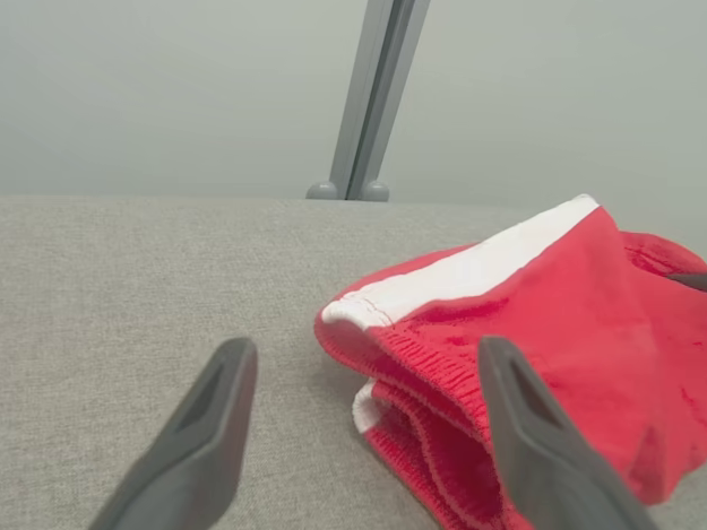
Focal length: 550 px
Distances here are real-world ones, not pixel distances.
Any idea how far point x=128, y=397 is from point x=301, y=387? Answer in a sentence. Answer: Taking depth into account, point x=128, y=397 and point x=301, y=387 are 6.5 centimeters apart.
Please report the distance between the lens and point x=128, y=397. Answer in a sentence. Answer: Point x=128, y=397 lies at roughly 20.3 centimeters from the camera.
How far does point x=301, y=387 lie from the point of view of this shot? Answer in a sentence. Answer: The z-distance from the camera to point x=301, y=387 is 22.5 centimeters.
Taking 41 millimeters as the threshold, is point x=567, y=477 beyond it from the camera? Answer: yes
